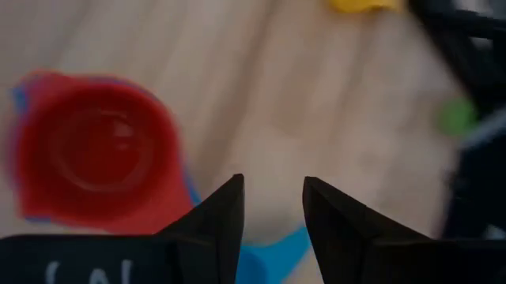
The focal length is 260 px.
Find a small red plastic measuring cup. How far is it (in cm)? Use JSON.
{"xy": [99, 170], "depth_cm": 15.4}
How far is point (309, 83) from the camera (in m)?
0.29
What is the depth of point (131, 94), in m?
0.15
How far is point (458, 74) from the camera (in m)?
0.49
